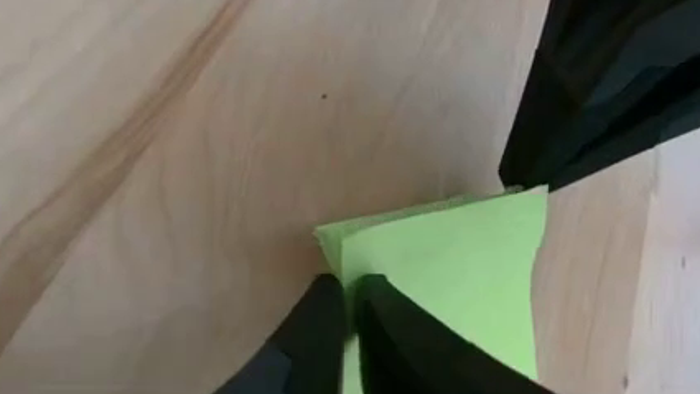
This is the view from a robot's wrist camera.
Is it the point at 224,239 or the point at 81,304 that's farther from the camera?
point at 224,239

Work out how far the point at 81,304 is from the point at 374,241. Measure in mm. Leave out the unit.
59

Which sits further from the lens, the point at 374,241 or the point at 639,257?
point at 639,257

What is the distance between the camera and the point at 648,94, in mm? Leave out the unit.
132

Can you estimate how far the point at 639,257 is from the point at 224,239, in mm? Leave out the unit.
189

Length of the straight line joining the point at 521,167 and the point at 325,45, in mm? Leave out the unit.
63

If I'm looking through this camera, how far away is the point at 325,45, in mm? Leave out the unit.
135

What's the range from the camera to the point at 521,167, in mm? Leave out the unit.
151

